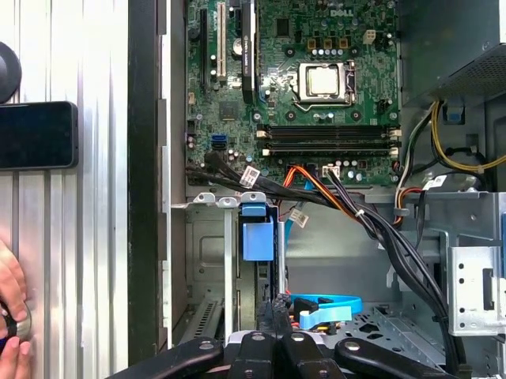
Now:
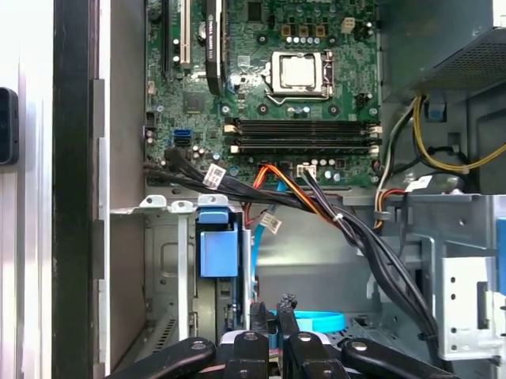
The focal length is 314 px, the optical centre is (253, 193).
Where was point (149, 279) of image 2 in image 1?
[190, 269]
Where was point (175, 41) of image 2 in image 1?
[213, 57]
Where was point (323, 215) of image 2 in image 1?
[346, 212]
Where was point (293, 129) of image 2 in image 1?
[319, 133]
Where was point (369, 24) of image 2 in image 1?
[389, 35]
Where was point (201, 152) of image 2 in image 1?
[235, 155]
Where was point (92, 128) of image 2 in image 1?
[157, 138]
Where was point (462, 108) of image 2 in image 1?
[481, 111]
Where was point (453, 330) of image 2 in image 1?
[461, 310]
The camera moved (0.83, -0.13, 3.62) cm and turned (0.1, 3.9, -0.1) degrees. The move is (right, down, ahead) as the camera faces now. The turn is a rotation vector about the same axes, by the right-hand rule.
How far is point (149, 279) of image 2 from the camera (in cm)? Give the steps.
Match in image 1: (190, 269)
Lens distortion: small
Without the rotation = (190, 269) rotated by (-0.1, -3.9, 0.1) degrees = (167, 271)
Shift in x = 167 - 149 = 18 px
Pixels from centre = 167 - 253 = -86 px
Depth = (focal length * move right - pixels from centre * move ahead) / shift = (314 * 0.83 - (-86) * 3.62) / 18 = (260.62 - (-311.32)) / 18 = 571.94 / 18 = 31.8 cm
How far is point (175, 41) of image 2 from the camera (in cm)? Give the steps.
Match in image 1: (213, 57)
Lens distortion: small
Without the rotation = (213, 57) rotated by (-0.1, -3.9, 0.1) degrees = (191, 56)
Shift in x = 191 - 175 = 16 px
Pixels from centre = 191 - 253 = -62 px
Depth = (focal length * move right - pixels from centre * move ahead) / shift = (314 * 0.83 - (-62) * 3.62) / 16 = (260.62 - (-224.44)) / 16 = 485.06 / 16 = 30.3 cm
